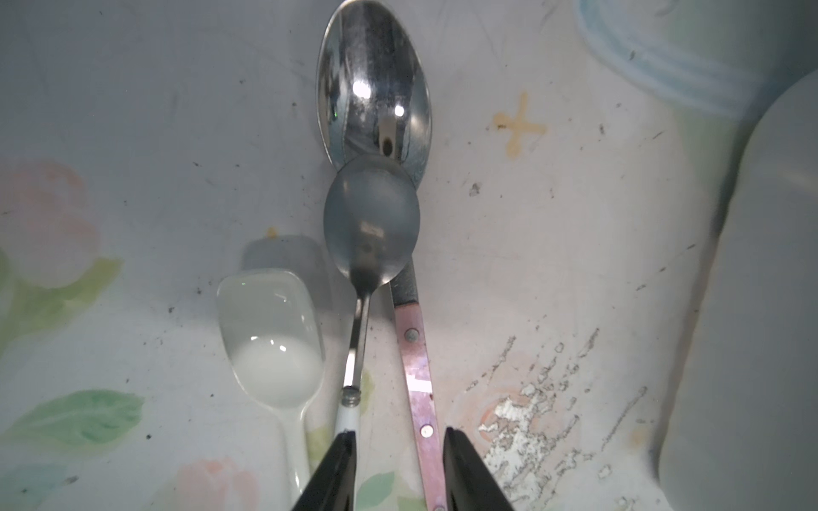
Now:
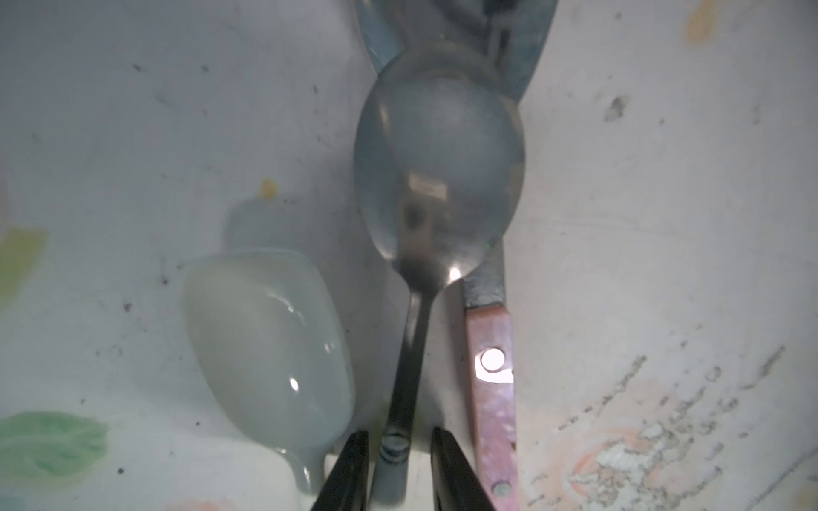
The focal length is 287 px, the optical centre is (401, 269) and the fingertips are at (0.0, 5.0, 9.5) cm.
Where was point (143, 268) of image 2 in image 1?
[184, 283]
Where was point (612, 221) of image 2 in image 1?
[481, 251]
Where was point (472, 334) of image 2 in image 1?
[398, 320]
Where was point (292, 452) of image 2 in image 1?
[281, 413]
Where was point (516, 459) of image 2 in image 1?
[435, 408]
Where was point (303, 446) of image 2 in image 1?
[289, 407]
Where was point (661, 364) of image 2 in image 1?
[526, 341]
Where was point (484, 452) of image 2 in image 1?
[413, 403]
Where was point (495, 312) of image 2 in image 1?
[410, 305]
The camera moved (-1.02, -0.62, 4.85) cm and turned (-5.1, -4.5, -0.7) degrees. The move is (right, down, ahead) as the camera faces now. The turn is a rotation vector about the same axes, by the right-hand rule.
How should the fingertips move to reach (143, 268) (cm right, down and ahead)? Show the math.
Match in image 1: (184, 283)
Lens distortion: small
Corrected for the turn = (184, 283) rotated by (5.1, 4.5, 0.7) degrees = (218, 255)
Disparity in x = 218 - 143 = 75 px
Pixels from centre = 218 - 401 = -183 px
Depth = (focal length * move right - pixels from centre * move ahead) / disparity = (287 * (-1.02) - (-183) * 4.85) / 75 = (-292.74 - (-887.55)) / 75 = 594.81 / 75 = 7.9 cm
Right of the camera = (x - centre x) * depth / focal length = (143 - 401) * 7.9 / 287 = -7.1 cm
Down from the camera = (y - centre y) * depth / focal length = (268 - 269) * 7.9 / 287 = 0.0 cm
From the fingertips = (right, down, depth) - fingertips = (-7.1, 0.0, 7.9) - (0.0, 5.0, 9.5) = (-7.1, -5.0, -1.6) cm
Is that point where the fingertips would close? no
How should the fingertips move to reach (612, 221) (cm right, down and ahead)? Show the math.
Match in image 1: (481, 251)
Lens distortion: small
Corrected for the turn = (481, 251) rotated by (5.1, 4.5, 0.7) degrees = (507, 225)
Disparity in x = 507 - 612 = -105 px
Pixels from centre = 507 - 401 = 106 px
Depth = (focal length * move right - pixels from centre * move ahead) / disparity = (287 * (-1.02) - 106 * 4.85) / (-105) = (-292.74 - 514.1) / (-105) = -806.84 / (-105) = 7.7 cm
Right of the camera = (x - centre x) * depth / focal length = (612 - 401) * 7.7 / 287 = 5.7 cm
Down from the camera = (y - centre y) * depth / focal length = (221 - 269) * 7.7 / 287 = -1.3 cm
From the fingertips = (right, down, depth) - fingertips = (5.7, -1.3, 7.7) - (0.0, 5.0, 9.5) = (5.7, -6.3, -1.8) cm
Is that point where the fingertips would close? no
